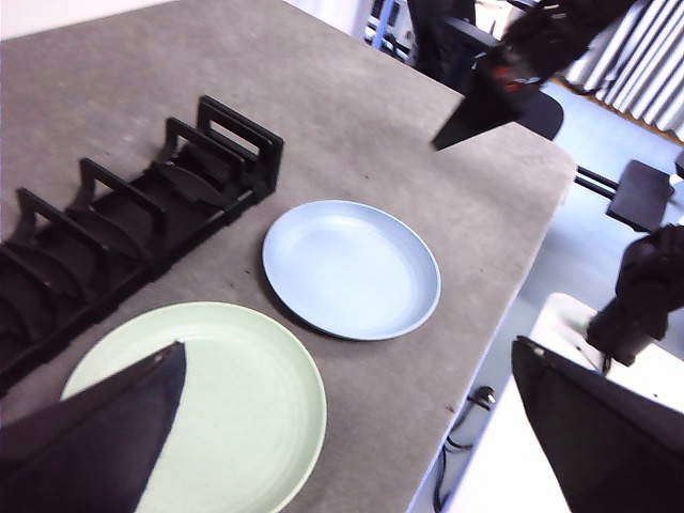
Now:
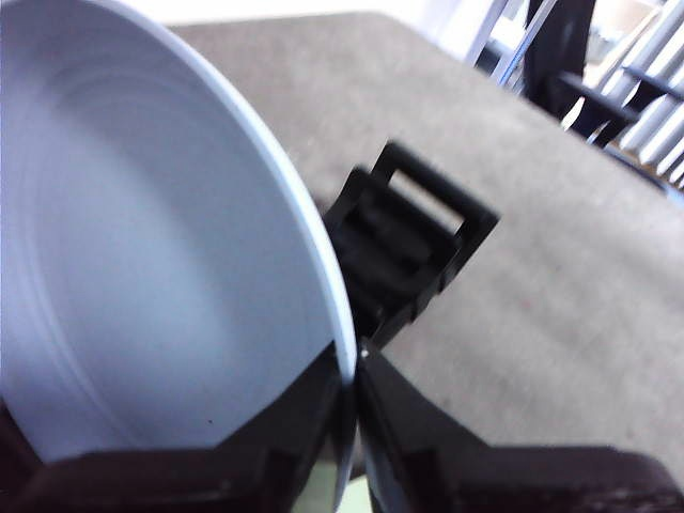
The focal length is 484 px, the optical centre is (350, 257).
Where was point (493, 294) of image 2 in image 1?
[304, 201]
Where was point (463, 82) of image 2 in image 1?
[315, 39]
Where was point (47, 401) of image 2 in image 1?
out of view
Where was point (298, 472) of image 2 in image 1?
on the gripper
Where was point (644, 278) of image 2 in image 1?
[444, 177]
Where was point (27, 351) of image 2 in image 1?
out of view
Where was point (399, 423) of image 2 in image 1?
on the gripper
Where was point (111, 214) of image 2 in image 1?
out of view
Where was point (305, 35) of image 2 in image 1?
[166, 20]
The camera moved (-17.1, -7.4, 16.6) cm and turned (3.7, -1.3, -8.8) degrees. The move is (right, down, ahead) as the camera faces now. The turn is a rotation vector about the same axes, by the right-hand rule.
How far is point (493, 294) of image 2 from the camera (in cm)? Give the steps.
Same point in image 1: (304, 201)
Lens distortion: small
Without the rotation = (304, 201) rotated by (-3.7, 1.3, 8.8) degrees = (322, 227)
Disparity in x = 322 - 493 = -171 px
Pixels from centre = 322 - 350 = -28 px
Depth = (focal length × move right - pixels from centre × move ahead) / disparity = (484 × (-17.1) - (-28) × 16.6) / (-171) = (-8276.4 - (-464.8)) / (-171) = -7811.6 / (-171) = 45.7 cm
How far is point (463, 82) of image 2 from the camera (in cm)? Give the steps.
Same point in image 1: (315, 39)
Lens distortion: small
Without the rotation = (315, 39) rotated by (-3.7, 1.3, 8.8) degrees = (357, 74)
Disparity in x = 357 - 463 = -106 px
Pixels from centre = 357 - 350 = 7 px
Depth = (focal length × move right - pixels from centre × move ahead) / disparity = (484 × (-17.1) - 7 × 16.6) / (-106) = (-8276.4 - 116.2) / (-106) = -8392.6 / (-106) = 79.2 cm
